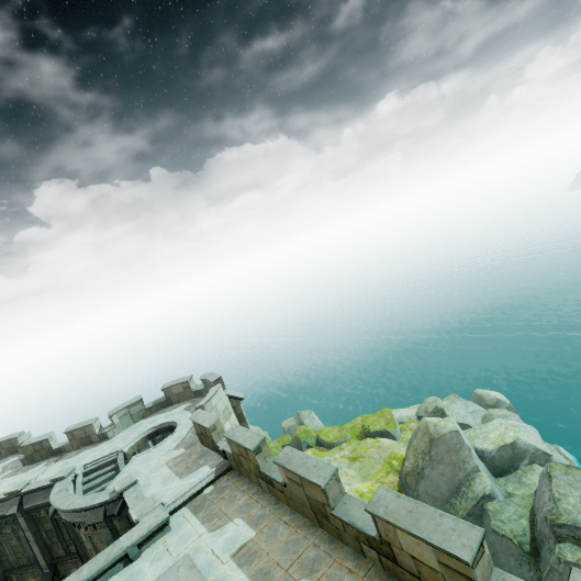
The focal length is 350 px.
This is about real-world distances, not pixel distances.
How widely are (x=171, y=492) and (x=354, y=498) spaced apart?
8.48 meters

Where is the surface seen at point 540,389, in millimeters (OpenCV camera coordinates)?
(32012, 12771, 45921)

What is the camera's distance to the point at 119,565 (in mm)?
11418

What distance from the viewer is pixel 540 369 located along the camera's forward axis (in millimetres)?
50592

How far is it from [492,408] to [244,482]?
26.4 m

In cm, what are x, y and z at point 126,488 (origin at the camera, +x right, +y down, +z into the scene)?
(-711, 861, 1524)

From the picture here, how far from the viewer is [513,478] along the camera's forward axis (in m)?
21.5

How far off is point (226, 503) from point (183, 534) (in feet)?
5.34

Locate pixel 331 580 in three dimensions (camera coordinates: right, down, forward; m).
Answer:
(0.96, 6.94, 8.54)

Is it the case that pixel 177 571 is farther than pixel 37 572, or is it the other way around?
pixel 37 572

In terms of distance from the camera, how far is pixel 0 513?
1993cm

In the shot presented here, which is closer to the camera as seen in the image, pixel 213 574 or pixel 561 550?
pixel 213 574

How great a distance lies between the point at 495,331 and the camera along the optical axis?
77.6 m

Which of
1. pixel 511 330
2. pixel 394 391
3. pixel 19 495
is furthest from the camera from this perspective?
pixel 511 330

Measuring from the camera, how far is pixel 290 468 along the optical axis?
10.2 m

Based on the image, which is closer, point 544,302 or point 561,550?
point 561,550

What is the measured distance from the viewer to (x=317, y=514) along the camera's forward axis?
9951 millimetres

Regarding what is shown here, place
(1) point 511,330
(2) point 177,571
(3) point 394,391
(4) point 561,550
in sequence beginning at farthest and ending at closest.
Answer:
(1) point 511,330, (3) point 394,391, (4) point 561,550, (2) point 177,571

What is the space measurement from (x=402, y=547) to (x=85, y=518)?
1501cm

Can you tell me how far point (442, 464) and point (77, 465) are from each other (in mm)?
21652

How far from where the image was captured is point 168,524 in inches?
489

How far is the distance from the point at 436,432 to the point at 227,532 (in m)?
15.6

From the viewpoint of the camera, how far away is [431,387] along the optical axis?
59176 mm
